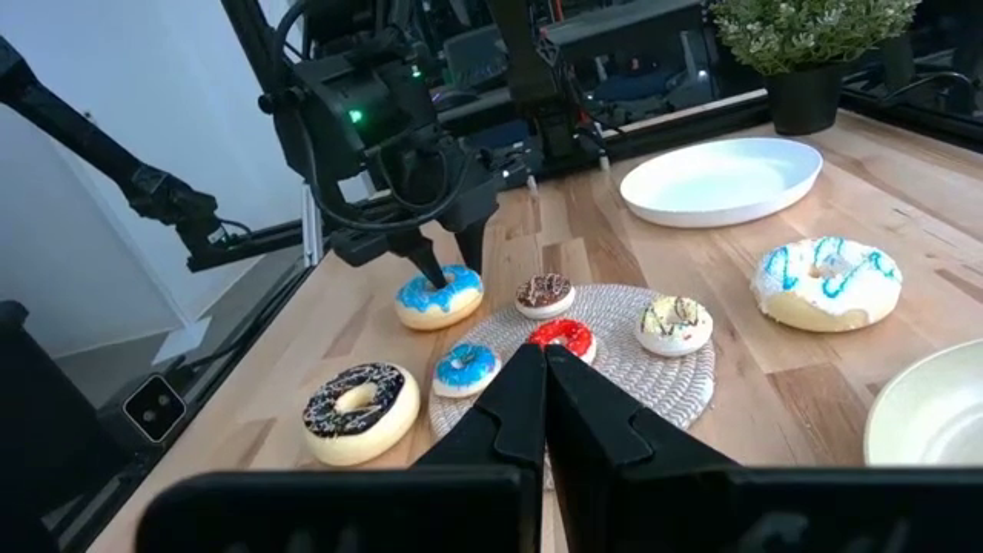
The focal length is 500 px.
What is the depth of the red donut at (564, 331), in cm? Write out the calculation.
Actual size ~ 4.0 cm
Edges: (539, 327), (593, 345)
Size in pixels = sqrt((593 - 539)**2 + (345 - 327)**2) = 57 px
Distance from the camera = focal length * actual size / size in pixels = 500 * 4.0 / 57 = 35.1 cm
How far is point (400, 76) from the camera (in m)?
0.356
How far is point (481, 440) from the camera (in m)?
0.064
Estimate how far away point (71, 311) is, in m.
2.608
